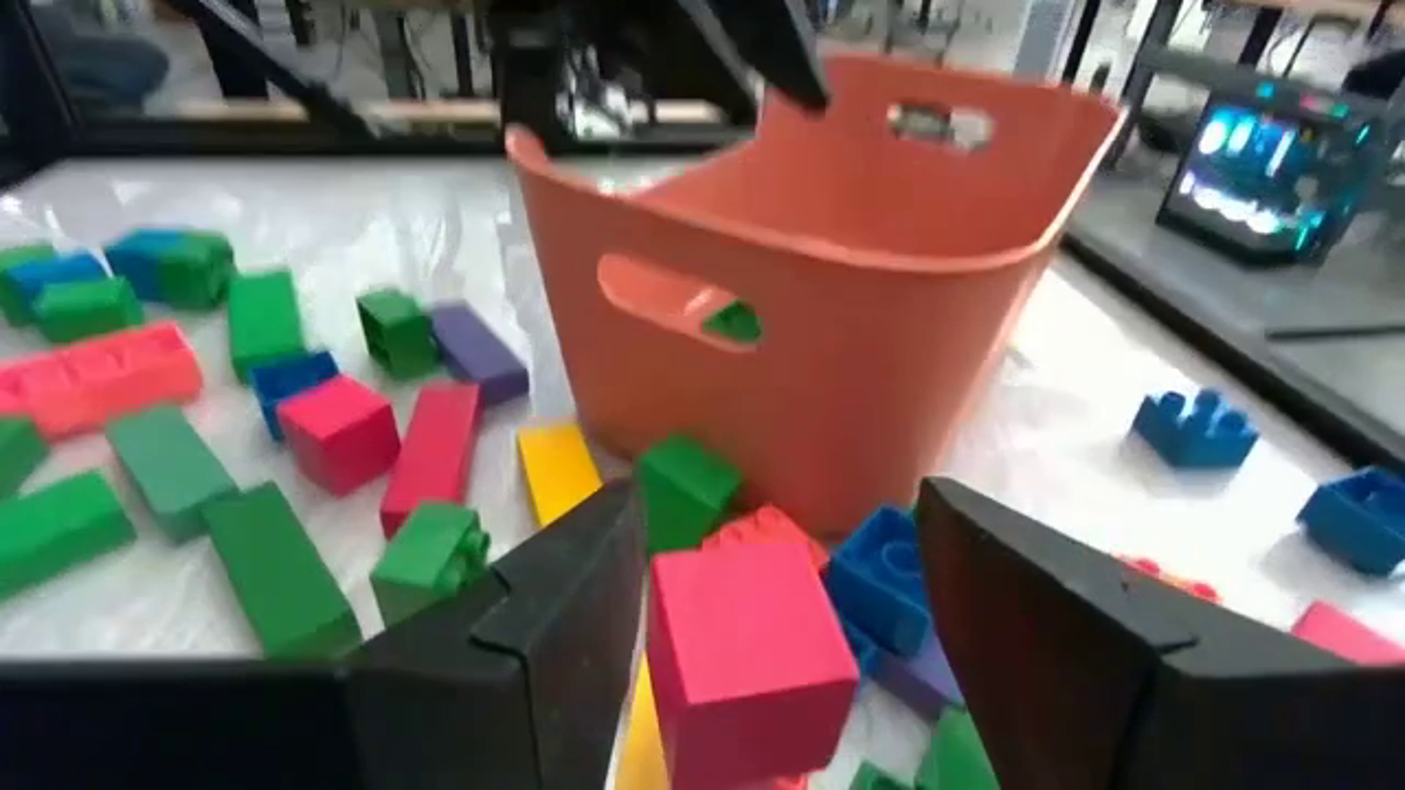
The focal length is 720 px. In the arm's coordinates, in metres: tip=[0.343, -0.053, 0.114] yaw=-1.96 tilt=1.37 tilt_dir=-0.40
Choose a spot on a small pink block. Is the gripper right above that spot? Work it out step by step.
Small pink block: at (1324, 626)
Where the gripper would land: (754, 620)
Gap right in the picture ~ 0.191 m
Gap up in the picture ~ 0.069 m
Picture right, in the arm's axes = (cos(yaw), sin(yaw)) = (cos(-1.96), sin(-1.96)) = (-0.379, -0.925)
Picture up, in the arm's axes = (-sin(yaw), cos(yaw)) = (0.925, -0.379)
Move = gap right * picture right + gap up * picture up = 0.191 * (-0.379, -0.925) + 0.069 * (0.925, -0.379) = (-0.009, -0.203) m
Target = tip + move = (0.343, -0.053) + (-0.009, -0.203) = (0.334, -0.256) m
Length of the move = sqrt((-0.009)**2 + (-0.203)**2) = 0.203 m
Lined up (within 0.02 m)? 0.203 >= 0.02, so no
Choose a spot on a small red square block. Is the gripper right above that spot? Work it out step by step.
Small red square block: at (339, 418)
Where the gripper would land: (754, 620)
Gap right in the picture ~ -0.139 m
Gap up in the picture ~ 0.134 m
Picture right, in the arm's axes = (cos(yaw), sin(yaw)) = (cos(-1.96), sin(-1.96)) = (-0.379, -0.925)
Picture up, in the arm's axes = (-sin(yaw), cos(yaw)) = (0.925, -0.379)
Move = gap right * picture right + gap up * picture up = -0.139 * (-0.379, -0.925) + 0.134 * (0.925, -0.379) = (0.177, 0.078) m
Target = tip + move = (0.343, -0.053) + (0.177, 0.078) = (0.520, 0.025) m
Length of the move = sqrt(0.177**2 + 0.078**2) = 0.193 m
Lined up (within 0.02 m)? 0.193 >= 0.02, so no
